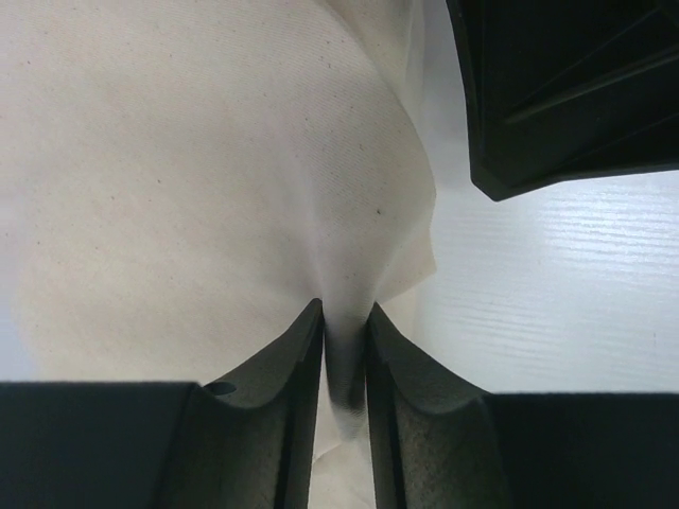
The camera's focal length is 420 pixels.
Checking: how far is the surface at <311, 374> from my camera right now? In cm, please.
I'd estimate 10 centimetres.
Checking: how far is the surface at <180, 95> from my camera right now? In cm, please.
I'd estimate 17 centimetres.
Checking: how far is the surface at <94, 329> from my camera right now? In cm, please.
I'd estimate 22 centimetres.
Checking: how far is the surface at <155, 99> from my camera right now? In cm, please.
I'd estimate 17 centimetres.
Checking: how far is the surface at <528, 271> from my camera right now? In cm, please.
I'd estimate 18 centimetres.
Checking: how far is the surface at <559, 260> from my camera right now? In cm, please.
I'd estimate 18 centimetres.
